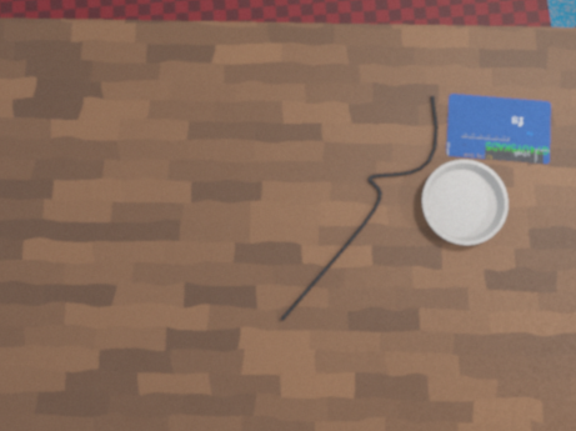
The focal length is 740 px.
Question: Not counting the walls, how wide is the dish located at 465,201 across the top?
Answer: roughly 6.4 centimetres

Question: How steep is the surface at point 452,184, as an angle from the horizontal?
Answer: roughly 0°

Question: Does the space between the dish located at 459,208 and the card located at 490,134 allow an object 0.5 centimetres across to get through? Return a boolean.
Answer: true

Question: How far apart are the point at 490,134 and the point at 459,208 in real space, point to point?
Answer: roughly 6.9 centimetres

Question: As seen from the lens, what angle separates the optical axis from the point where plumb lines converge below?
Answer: roughly 7°

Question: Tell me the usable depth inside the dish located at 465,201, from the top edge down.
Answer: roughly 1.0 centimetres

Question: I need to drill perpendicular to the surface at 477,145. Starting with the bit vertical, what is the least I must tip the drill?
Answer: roughly 0°

